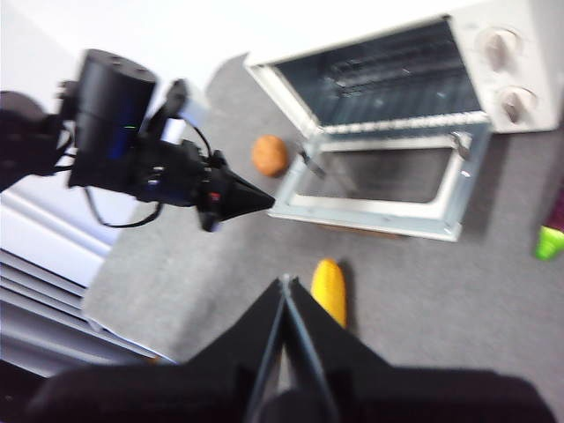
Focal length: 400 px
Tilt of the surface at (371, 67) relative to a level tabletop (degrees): 88
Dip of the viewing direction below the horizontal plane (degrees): 41
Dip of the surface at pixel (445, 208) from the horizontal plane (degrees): 7
